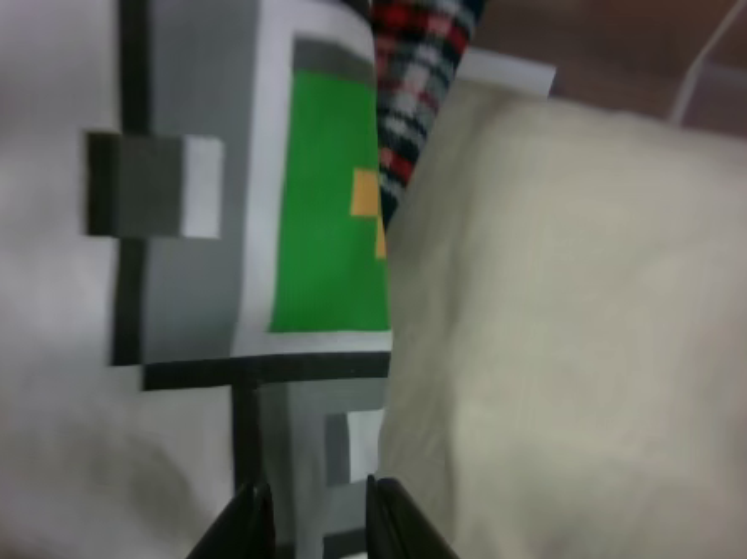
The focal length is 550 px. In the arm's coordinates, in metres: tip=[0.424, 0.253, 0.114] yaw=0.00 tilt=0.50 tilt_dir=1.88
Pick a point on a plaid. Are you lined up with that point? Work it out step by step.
Plaid: pixel (425, 27)
Going straight down, the gripper lands at: (369, 429)
Gap right in the image ≈ 0.017 m
Gap up in the image ≈ 0.113 m
Image right, in the arm's axes = (cos(yaw), sin(yaw)) = (cos(0.00), sin(0.00)) = (1.000, 0.000)
Image up, in the arm's axes = (-sin(yaw), cos(yaw)) = (0.000, 1.000)
Move = gap right × image right + gap up × image up = 0.017 × (1.000, 0.000) + 0.113 × (0.000, 1.000) = (0.017, 0.113) m
New position = tip + move = (0.424, 0.253) + (0.017, 0.113) = (0.441, 0.366) m
Length of the move = √(0.017² + 0.113²) = 0.114 m
Lined up (within 0.02 m)? 0.114 ≥ 0.02, so no
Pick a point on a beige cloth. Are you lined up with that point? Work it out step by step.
Beige cloth: pixel (630, 427)
Going straight down, the gripper lands at: (369, 429)
Gap right in the image ≈ 0.071 m
Gap up in the image ≈ 0.004 m
Image right, in the arm's axes = (cos(yaw), sin(yaw)) = (cos(0.00), sin(0.00)) = (1.000, 0.000)
Image up, in the arm's axes = (-sin(yaw), cos(yaw)) = (0.000, 1.000)
Move = gap right × image right + gap up × image up = 0.071 × (1.000, 0.000) + 0.004 × (0.000, 1.000) = (0.071, 0.004) m
New position = tip + move = (0.424, 0.253) + (0.071, 0.004) = (0.495, 0.257) m
Length of the move = √(0.071² + 0.004²) = 0.071 m
Lined up (within 0.02 m)? 0.071 ≥ 0.02, so no
